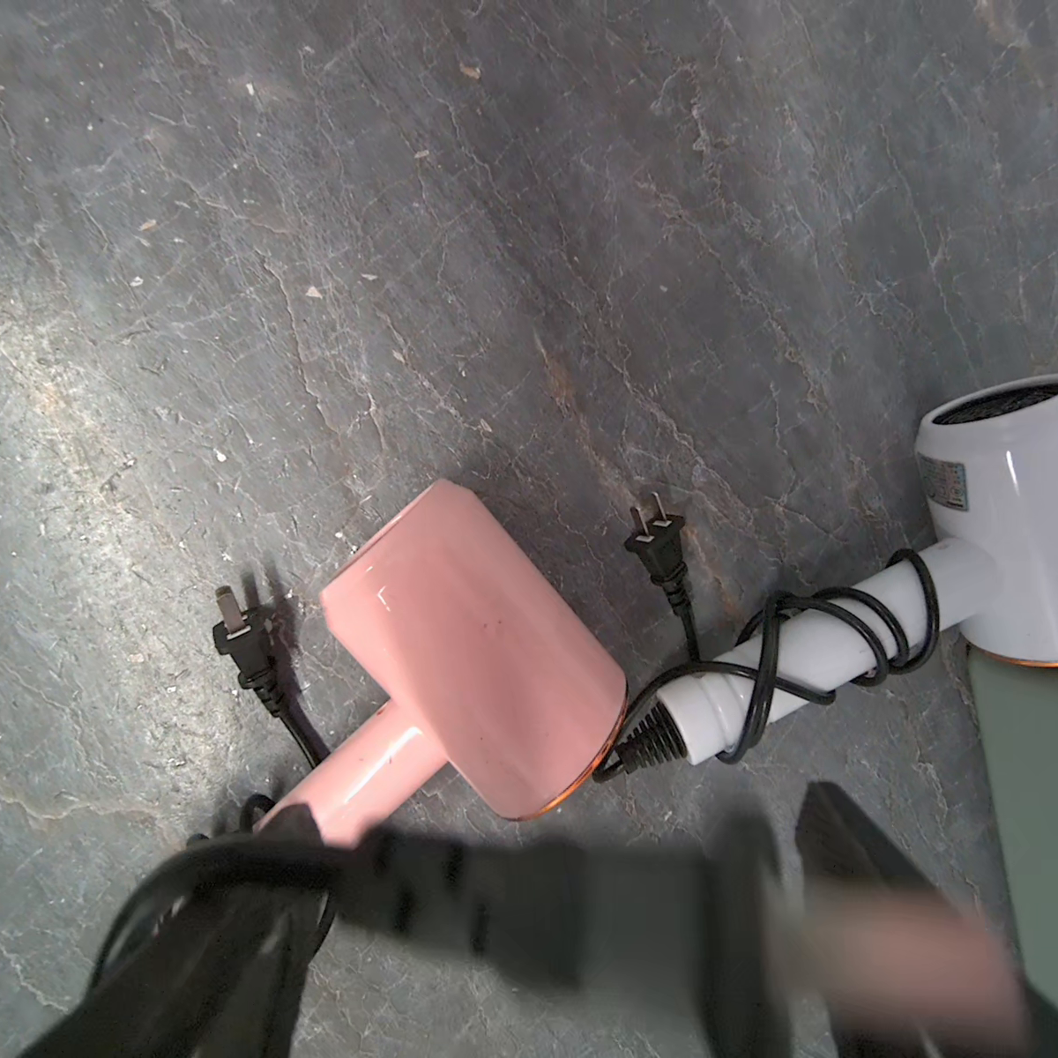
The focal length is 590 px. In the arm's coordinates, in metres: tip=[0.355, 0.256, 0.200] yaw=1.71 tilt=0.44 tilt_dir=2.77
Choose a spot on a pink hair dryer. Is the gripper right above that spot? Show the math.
Pink hair dryer: pixel (505, 685)
Where the gripper would land: (476, 637)
Offset right in the picture: about 0.010 m
Offset up in the picture: about -0.017 m
Picture right, in the arm's axes = (cos(yaw), sin(yaw)) = (cos(1.71), sin(1.71)) = (-0.139, 0.990)
Picture up, in the arm's axes = (-sin(yaw), cos(yaw)) = (-0.990, -0.139)
Move = offset right * picture right + offset up * picture up = 0.010 * (-0.139, 0.990) + (-0.017) * (-0.990, -0.139) = (0.015, 0.012) m
New position = tip + move = (0.355, 0.256) + (0.015, 0.012) = (0.370, 0.268) m
Length of the move = sqrt(0.015^2 + 0.012^2) = 0.019 m
Lined up (within 0.02 m)? 0.019 < 0.02, so yes
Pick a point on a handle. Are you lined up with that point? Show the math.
Handle: pixel (388, 758)
Where the gripper would land: (476, 637)
Offset right in the picture: about -0.033 m
Offset up in the picture: about -0.052 m
Picture right, in the arm's axes = (cos(yaw), sin(yaw)) = (cos(1.71), sin(1.71)) = (-0.139, 0.990)
Picture up, in the arm's axes = (-sin(yaw), cos(yaw)) = (-0.990, -0.139)
Move = offset right * picture right + offset up * picture up = -0.033 * (-0.139, 0.990) + (-0.052) * (-0.990, -0.139) = (0.056, -0.025) m
New position = tip + move = (0.355, 0.256) + (0.056, -0.025) = (0.411, 0.231) m
Length of the move = sqrt(0.056^2 + (-0.025)^2) = 0.061 m
Lined up (within 0.02 m)? 0.061 >= 0.02, so no
